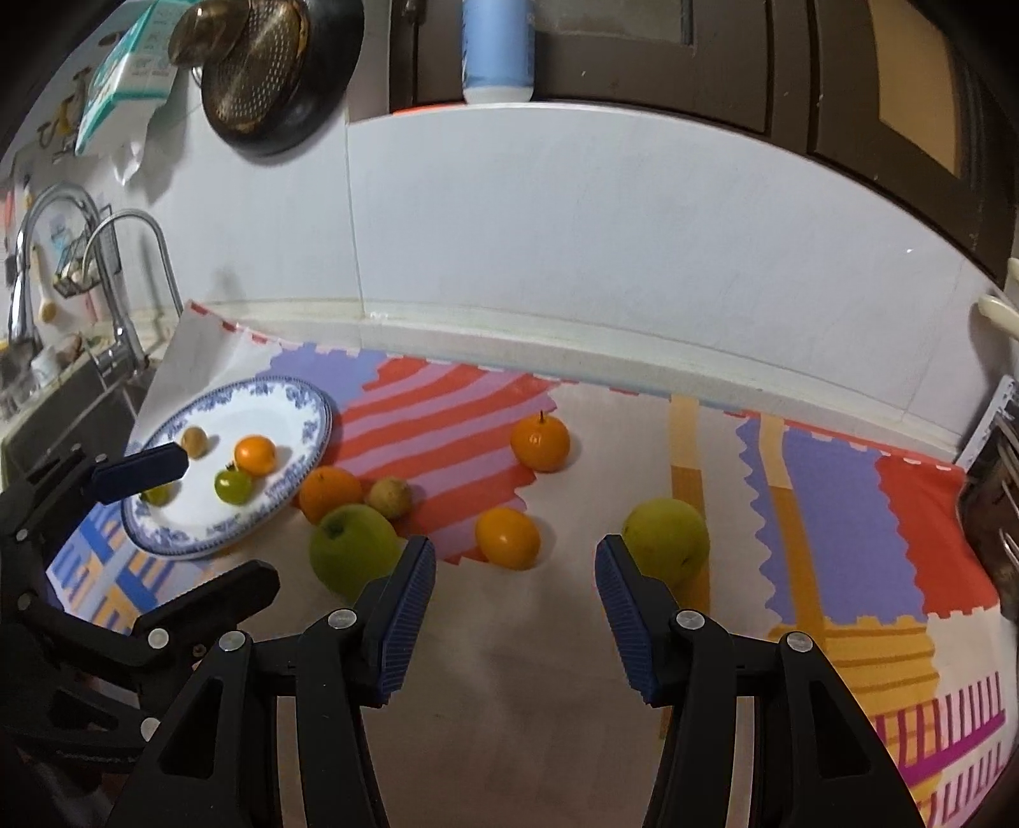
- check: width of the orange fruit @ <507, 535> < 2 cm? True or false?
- False.
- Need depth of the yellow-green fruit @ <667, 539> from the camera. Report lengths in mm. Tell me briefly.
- The yellow-green fruit @ <667, 539> is at a depth of 183 mm.
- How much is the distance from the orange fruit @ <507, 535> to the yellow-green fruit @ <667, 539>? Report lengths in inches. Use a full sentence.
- The Euclidean distance from the orange fruit @ <507, 535> to the yellow-green fruit @ <667, 539> measures 3.2 in.
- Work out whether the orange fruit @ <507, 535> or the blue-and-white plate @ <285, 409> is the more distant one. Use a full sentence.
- Depth comparison of the orange fruit @ <507, 535> and the blue-and-white plate @ <285, 409>: the farther is the blue-and-white plate.
